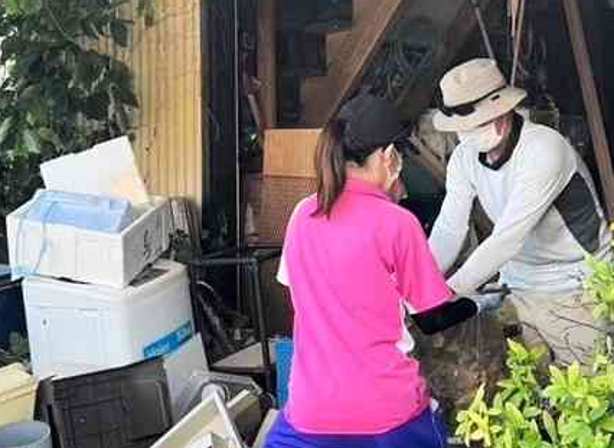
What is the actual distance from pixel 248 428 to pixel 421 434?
1.61m

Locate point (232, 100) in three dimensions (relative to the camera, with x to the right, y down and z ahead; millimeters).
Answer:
(-479, -793, 6718)

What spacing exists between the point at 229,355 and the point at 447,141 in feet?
5.96

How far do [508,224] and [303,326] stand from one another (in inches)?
35.7

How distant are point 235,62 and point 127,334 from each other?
2348mm

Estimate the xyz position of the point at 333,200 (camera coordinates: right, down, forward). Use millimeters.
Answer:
(79, -68, 3129)

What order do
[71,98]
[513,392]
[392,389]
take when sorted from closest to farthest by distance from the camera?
[513,392]
[392,389]
[71,98]

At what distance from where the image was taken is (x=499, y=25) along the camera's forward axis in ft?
22.1

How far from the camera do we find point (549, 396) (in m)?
1.99

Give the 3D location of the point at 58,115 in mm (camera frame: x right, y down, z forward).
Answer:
(-1535, -667, 6399)

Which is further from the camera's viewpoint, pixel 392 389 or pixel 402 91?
pixel 402 91

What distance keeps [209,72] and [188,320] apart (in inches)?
71.8

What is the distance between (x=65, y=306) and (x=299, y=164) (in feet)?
6.03

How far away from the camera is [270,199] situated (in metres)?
6.50

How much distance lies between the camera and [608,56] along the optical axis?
8.39m

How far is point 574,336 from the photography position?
3.93 metres

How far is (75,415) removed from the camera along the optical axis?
4.57m

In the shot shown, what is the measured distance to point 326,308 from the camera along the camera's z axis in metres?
3.18

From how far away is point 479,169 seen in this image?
4.06 metres

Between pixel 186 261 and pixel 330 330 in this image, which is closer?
pixel 330 330

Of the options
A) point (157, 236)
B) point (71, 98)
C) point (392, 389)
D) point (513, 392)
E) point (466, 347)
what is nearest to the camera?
point (513, 392)

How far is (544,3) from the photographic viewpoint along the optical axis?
7.37 metres

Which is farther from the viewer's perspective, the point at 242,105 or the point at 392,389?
the point at 242,105
